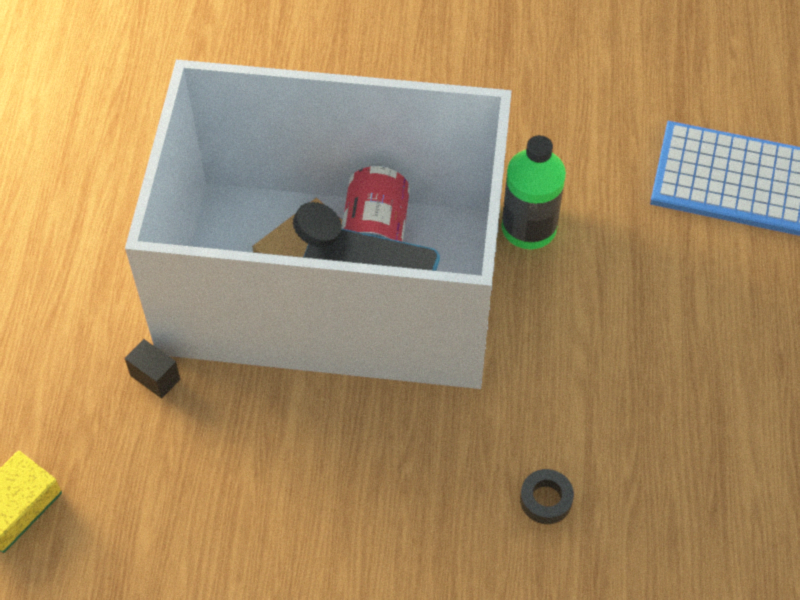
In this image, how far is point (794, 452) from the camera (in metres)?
1.581

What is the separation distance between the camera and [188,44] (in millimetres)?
1905

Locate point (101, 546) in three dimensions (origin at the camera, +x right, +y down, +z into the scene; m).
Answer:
(-0.321, 0.265, 1.523)

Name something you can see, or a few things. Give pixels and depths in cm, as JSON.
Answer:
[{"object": "bottle", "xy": [533, 195], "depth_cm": 163.4}]

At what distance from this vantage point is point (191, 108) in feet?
5.426

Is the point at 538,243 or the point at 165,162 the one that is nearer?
the point at 165,162

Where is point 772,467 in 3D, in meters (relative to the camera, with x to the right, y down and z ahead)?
(0.414, 0.186, 1.571)

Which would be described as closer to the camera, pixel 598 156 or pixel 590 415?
pixel 590 415

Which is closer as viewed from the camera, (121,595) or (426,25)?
(121,595)

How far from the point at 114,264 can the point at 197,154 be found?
16.7 cm

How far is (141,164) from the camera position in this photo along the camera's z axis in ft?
5.896

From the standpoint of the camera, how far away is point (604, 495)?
155.4 centimetres

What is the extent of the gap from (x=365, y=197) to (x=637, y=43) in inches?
19.44

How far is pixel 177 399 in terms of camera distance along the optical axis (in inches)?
63.69

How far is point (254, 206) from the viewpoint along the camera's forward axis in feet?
5.769

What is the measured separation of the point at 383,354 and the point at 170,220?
11.27 inches

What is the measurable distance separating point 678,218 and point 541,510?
443mm

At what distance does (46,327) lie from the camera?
1.669 m
